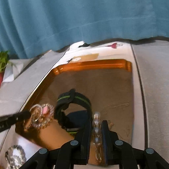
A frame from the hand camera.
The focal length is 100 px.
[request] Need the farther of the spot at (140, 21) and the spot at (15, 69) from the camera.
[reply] the spot at (15, 69)
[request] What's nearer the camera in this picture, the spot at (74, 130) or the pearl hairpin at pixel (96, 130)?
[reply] the pearl hairpin at pixel (96, 130)
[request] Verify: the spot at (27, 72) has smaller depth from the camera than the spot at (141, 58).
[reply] no
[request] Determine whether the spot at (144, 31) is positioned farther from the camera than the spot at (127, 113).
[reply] yes
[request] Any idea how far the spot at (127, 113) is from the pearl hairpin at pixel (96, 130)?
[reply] 0.073 meters
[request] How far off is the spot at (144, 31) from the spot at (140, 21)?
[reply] 0.042 meters
